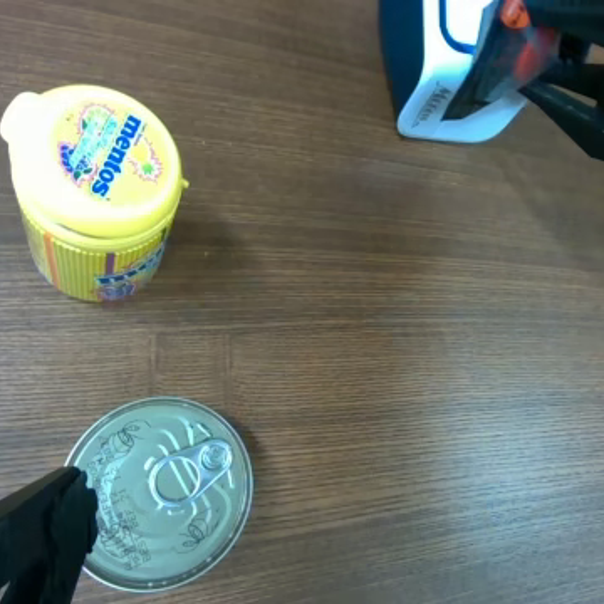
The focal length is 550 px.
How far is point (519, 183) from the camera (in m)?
0.409
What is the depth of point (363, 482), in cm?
29.2
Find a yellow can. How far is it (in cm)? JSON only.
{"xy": [99, 183], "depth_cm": 17.7}
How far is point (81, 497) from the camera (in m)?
0.092
